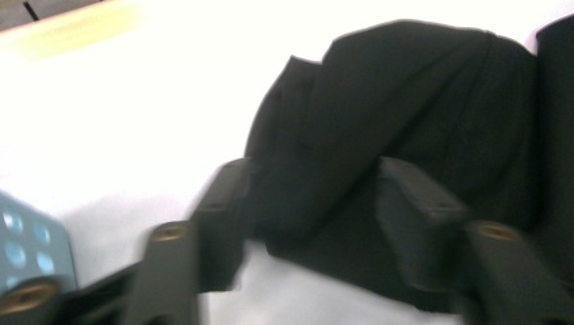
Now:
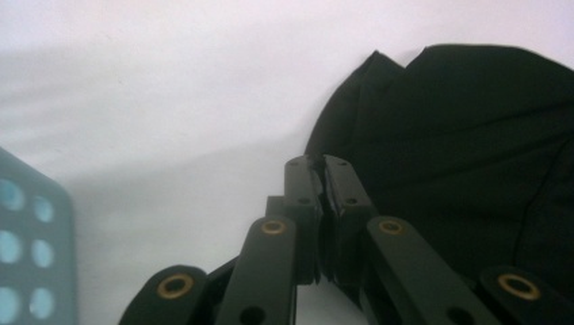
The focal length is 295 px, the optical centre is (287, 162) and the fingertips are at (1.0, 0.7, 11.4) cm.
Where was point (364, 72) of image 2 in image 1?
[284, 76]
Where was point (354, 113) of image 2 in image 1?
[277, 112]
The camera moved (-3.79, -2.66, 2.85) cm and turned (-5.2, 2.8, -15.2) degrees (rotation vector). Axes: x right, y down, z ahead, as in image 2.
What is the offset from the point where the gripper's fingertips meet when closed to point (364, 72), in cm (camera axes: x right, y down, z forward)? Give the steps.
Match in image 1: (284, 76)
Lens distortion: small
With the camera's turn undone = (284, 76) rotated by (5.2, -2.8, 15.2) degrees = (296, 47)
Shift in x = 296 - 364 = -68 px
Pixels from centre = 296 - 287 = 9 px
Depth = (focal length · move right - pixels from centre · move ahead) / shift = (295 · (-3.79) - 9 · 2.85) / (-68) = (-1118.05 - 25.65) / (-68) = -1143.7 / (-68) = 16.8 cm
Right of the camera = (x - centre x) · depth / focal length = (364 - 287) · 16.8 / 295 = 4.4 cm
Down from the camera = (y - centre y) · depth / focal length = (72 - 162) · 16.8 / 295 = -5.1 cm
Offset = (right, down, depth) - fingertips = (4.4, -5.1, 16.8) - (1.0, 0.7, 11.4) = (3.4, -5.8, 5.4) cm
Between the fingers? no
